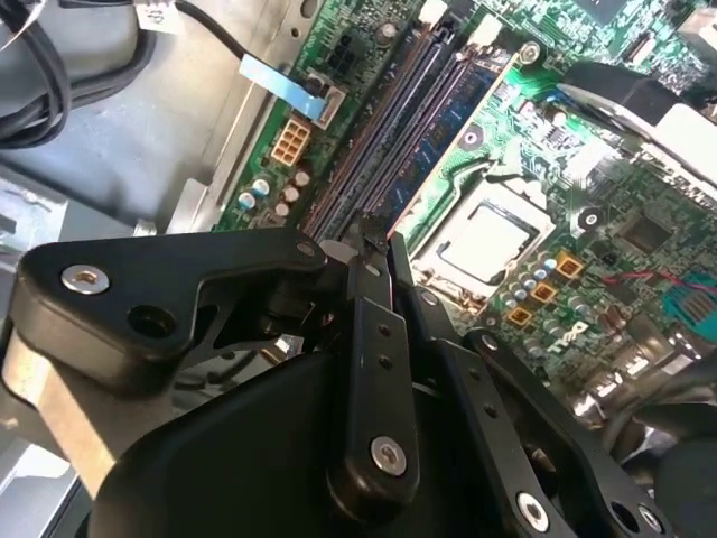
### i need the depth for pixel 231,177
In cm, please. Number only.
21.7

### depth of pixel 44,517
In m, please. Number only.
0.158

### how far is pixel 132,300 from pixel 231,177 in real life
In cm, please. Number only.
15.7

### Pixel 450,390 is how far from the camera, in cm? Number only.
8.8

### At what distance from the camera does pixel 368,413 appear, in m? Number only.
0.069

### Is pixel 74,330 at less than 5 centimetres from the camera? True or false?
false

